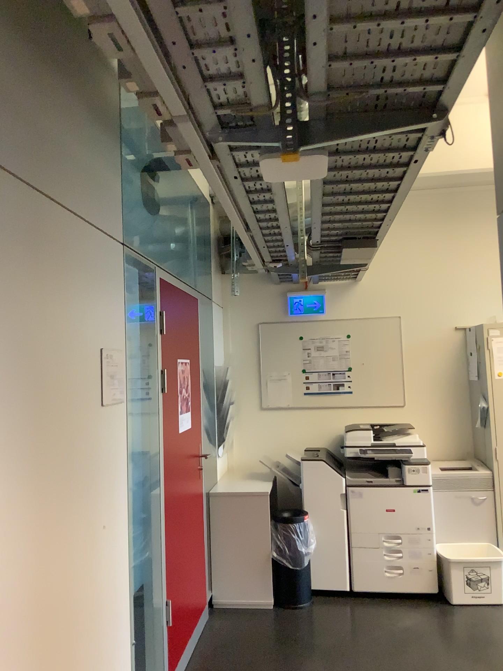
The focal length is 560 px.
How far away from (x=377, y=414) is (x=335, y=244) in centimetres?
177

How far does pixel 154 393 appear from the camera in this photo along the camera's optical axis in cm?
286

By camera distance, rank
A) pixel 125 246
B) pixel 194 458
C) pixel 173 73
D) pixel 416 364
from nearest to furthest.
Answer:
pixel 173 73
pixel 125 246
pixel 194 458
pixel 416 364

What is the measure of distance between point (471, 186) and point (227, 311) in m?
2.29

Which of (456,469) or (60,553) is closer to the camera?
(60,553)

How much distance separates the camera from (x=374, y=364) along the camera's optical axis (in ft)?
15.3

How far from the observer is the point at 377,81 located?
4.62 feet

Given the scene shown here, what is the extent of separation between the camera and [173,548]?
296 centimetres

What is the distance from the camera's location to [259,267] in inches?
160

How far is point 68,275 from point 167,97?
69cm

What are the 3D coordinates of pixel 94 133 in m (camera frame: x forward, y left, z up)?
(2.14, 0.60, 0.75)

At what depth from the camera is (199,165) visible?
6.40 ft

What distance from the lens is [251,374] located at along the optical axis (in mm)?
4781

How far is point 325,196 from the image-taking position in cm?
243

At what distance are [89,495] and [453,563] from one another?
9.38ft

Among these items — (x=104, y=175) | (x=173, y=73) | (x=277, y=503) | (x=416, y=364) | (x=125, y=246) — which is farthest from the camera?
(x=416, y=364)

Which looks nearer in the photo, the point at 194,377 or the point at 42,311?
the point at 42,311

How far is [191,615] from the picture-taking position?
10.3 ft

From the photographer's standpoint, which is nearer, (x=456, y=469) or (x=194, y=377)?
(x=194, y=377)

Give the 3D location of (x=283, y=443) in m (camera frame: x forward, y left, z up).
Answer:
(4.73, -0.28, -0.97)

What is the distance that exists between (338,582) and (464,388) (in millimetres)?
1843

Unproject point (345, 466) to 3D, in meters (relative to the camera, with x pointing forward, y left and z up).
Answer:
(4.11, -0.70, -1.02)

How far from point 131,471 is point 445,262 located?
3234 mm
